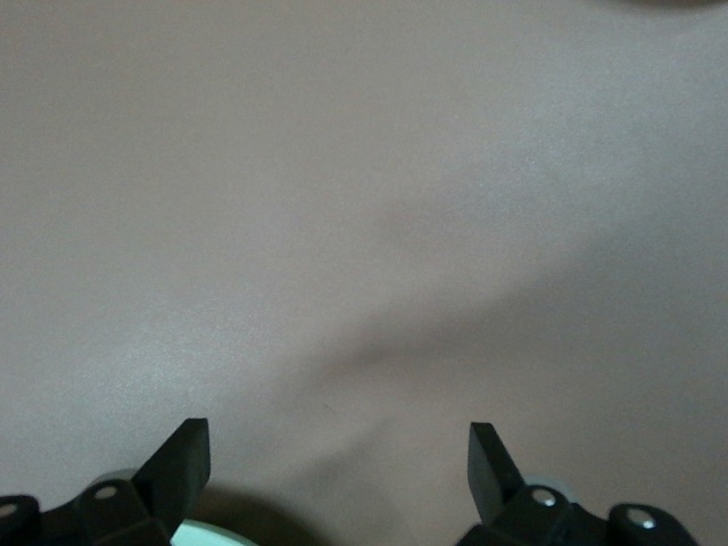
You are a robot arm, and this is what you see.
### What's the camera's distance to the spot at (x=536, y=430) in inches? A rough figure will do. Just the number.
9

### Which of the spot at (x=254, y=207) or the spot at (x=474, y=451) is the shorter distance from the camera?
spot at (x=474, y=451)

### Find the distance between the spot at (x=670, y=382) and the camera. Give it in inches. A rough figure will do. Just the number.
9

### Range to the spot at (x=619, y=278) in inches? A rough figure will do. Just the number.
9

### How far is the spot at (x=225, y=102) from me, looking through this camera in inches? A rough figure will do. Just the number.
9

### Now find how far the spot at (x=225, y=102) is from the spot at (x=474, y=451). Give it in inches. A rough figure will do. Just the number.
8

### Please report the distance between the lens and the spot at (x=232, y=135). Give it in inches. A rough figure will do. Just the number.
9

### The spot at (x=670, y=382) from the spot at (x=254, y=207), distance in inches? A rough figure will do. Just the number.
9

